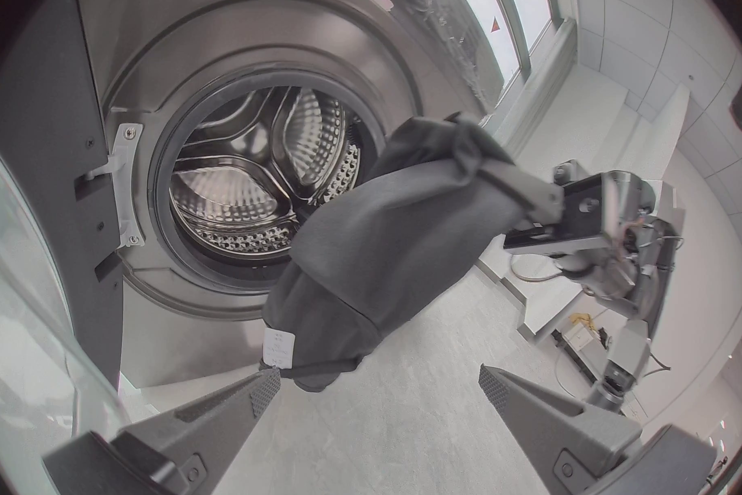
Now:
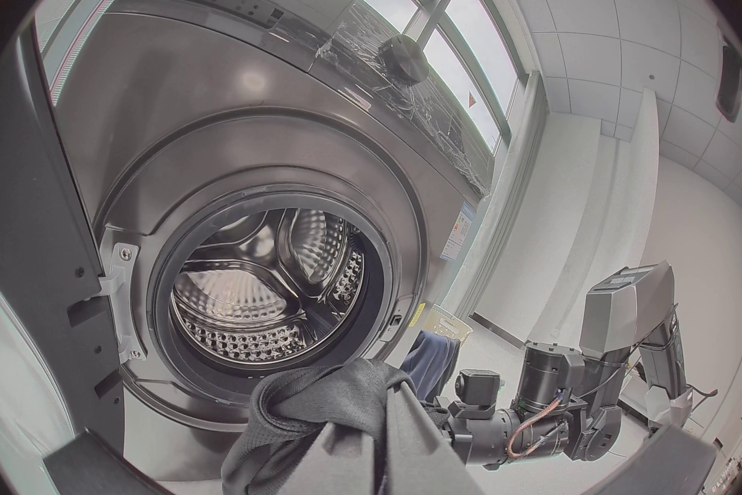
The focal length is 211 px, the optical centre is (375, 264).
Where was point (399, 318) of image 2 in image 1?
hidden
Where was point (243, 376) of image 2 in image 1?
[237, 265]
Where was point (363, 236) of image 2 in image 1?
[362, 127]
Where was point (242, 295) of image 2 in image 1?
[233, 196]
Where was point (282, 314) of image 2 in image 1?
[272, 215]
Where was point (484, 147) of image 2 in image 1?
[497, 70]
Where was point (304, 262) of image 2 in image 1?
[297, 162]
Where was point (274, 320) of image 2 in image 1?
[264, 221]
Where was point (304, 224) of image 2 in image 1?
[299, 118]
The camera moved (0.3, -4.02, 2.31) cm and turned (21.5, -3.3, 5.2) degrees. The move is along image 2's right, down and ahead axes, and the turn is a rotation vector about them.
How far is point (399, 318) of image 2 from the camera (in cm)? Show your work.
In image 1: hidden, so can't triangulate
Depth ≈ 38.6 cm
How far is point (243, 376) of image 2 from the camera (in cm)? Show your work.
In image 1: (237, 265)
Lens distortion: too large to triangulate
Depth ≈ 28.4 cm
